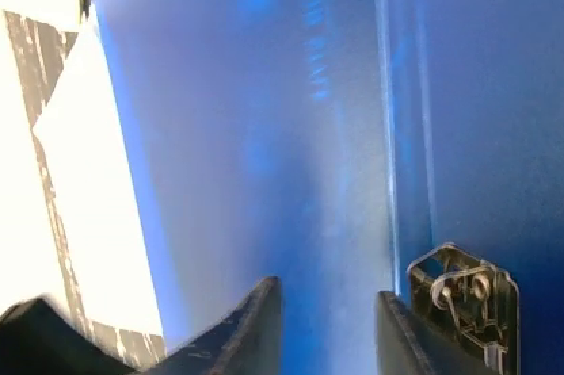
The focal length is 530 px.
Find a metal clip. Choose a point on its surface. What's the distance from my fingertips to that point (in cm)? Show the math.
Where the fingertips would meet: at (323, 302), depth ≈ 14.9 cm
Metal clip: at (473, 302), depth ≈ 13.2 cm
Ahead = object depth − fingertip depth = 13.2 − 14.9 = -1.7 cm
Right of the fingertips ≈ 3.8 cm
Down from the fingertips ≈ -0.2 cm
Total distance = √(ahead² + right² + down²) = √((-1.7)² + 3.8² + (-0.2)²) = 4.2 cm
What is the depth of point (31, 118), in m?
0.596
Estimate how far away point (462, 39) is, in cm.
12.2
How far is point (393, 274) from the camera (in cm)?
16.0
